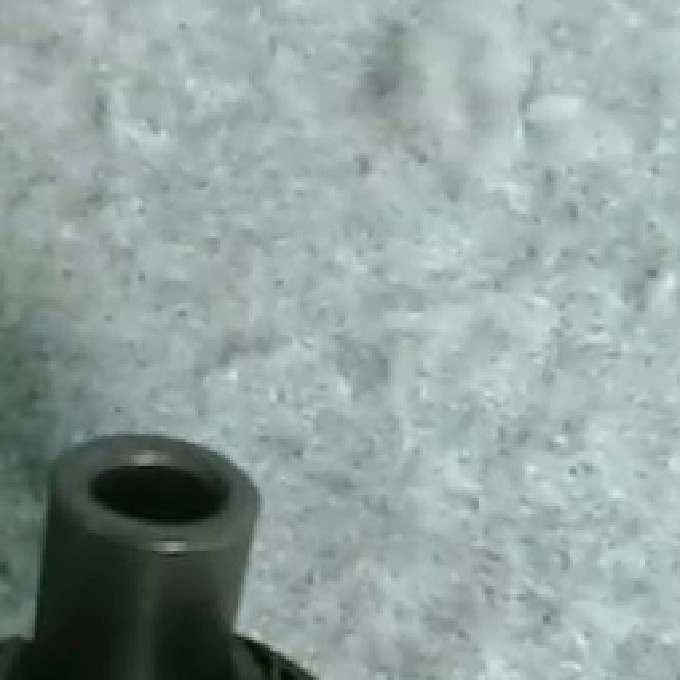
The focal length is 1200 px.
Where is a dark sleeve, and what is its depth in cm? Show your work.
Position in the image: (145, 609)
Edge pixels: (35, 628), (232, 650)
Span in the image = sqrt((232 - 35)**2 + (650 - 628)**2) = 198 px
Actual span ~ 1.9 cm
Distance from the camera = focal length * actual span / span in the image = 1200 * 1.9 / 198 = 11.5 cm
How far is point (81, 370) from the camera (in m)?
0.159
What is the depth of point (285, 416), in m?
0.163
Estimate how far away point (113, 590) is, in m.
0.107
